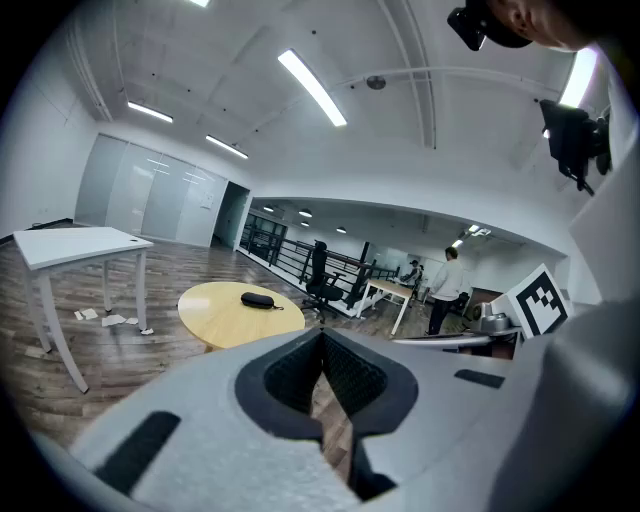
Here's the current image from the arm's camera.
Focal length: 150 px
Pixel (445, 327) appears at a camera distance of 3.00 metres.
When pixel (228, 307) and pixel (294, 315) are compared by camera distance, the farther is pixel (294, 315).
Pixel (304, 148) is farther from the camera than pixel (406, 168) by 1.38 metres.
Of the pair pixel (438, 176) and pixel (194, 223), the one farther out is pixel (194, 223).
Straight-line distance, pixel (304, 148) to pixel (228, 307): 4.43 metres.
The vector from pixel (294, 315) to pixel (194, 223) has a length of 4.89 metres.
